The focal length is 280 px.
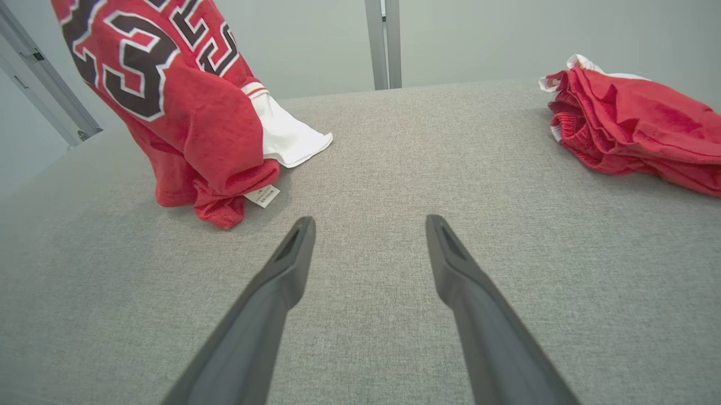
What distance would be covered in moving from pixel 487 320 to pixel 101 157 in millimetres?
583

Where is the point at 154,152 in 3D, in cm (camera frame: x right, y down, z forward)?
(-17.9, -4.3, 23.7)

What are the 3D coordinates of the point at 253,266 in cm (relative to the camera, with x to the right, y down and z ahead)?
(-9.1, 5.5, 23.5)

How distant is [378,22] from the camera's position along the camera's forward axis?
0.663 metres

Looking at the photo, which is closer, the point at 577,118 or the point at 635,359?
the point at 635,359

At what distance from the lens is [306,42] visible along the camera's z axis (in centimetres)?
70.4

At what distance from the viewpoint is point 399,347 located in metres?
0.184

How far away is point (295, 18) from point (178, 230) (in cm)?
62.1

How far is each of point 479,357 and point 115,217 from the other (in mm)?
391

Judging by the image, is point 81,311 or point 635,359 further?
point 81,311

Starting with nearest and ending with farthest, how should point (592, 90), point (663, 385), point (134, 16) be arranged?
1. point (663, 385)
2. point (134, 16)
3. point (592, 90)

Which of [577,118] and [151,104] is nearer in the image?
[151,104]

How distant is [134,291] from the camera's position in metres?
0.239

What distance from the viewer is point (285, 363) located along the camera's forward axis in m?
0.189

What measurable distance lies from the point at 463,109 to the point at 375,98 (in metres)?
0.143

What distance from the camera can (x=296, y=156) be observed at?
12.32 inches

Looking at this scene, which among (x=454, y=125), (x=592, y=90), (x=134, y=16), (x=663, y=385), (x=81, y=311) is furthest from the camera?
(x=454, y=125)

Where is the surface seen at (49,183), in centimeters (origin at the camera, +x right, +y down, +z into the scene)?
(-47.3, -2.8, 39.8)

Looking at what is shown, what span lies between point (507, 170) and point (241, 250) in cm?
26.1

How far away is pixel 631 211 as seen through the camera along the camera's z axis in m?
0.221

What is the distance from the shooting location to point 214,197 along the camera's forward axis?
24.7cm

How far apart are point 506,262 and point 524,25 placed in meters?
0.686

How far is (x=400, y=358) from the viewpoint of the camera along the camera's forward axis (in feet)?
0.591
